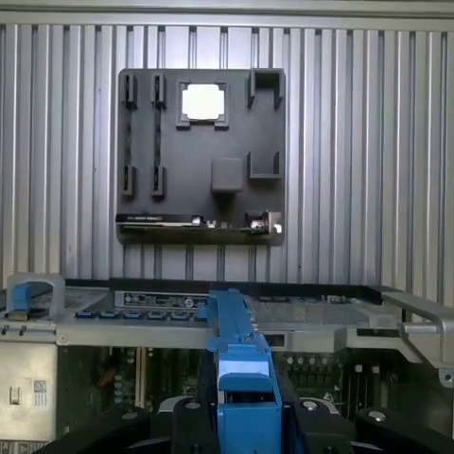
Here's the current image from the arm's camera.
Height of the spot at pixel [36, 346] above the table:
16.4 centimeters
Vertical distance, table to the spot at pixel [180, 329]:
16.6 centimeters
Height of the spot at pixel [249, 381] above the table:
34.3 centimeters
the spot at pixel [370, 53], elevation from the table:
0.0 centimeters
